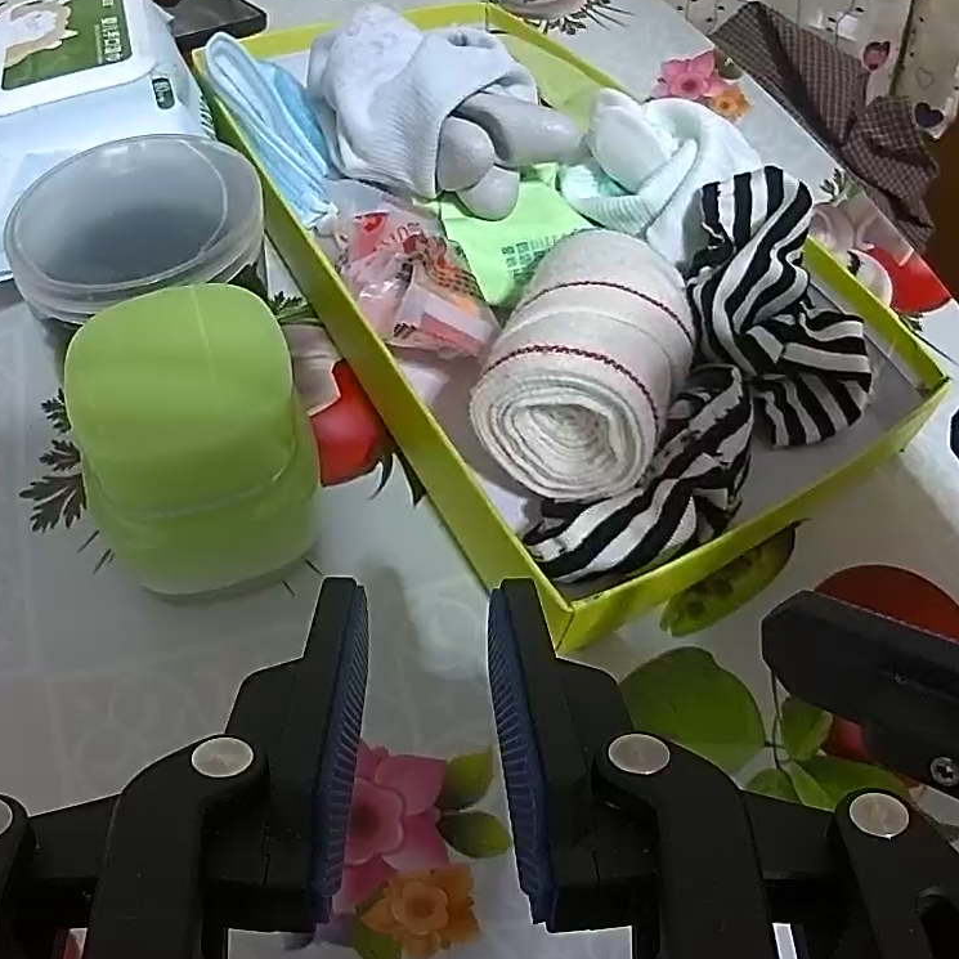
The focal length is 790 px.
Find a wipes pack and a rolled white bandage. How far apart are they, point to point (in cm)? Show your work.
Wipes pack: at (66, 81), depth ≈ 23.1 cm
Rolled white bandage: at (587, 364), depth ≈ 17.0 cm
Offset across the image ≈ 18.4 cm
Depth offset = 23.1 - 17.0 = 6.1 cm
Total distance = √(offset across the image² + depth offset²) = √(18.4² + 6.1²) = 19.4 cm
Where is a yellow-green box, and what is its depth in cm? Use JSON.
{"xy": [633, 597], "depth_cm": 16.8}
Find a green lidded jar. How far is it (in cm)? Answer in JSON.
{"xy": [195, 429], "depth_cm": 14.7}
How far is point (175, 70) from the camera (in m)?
0.250
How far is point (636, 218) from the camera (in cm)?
23.4
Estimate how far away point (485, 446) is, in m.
0.189
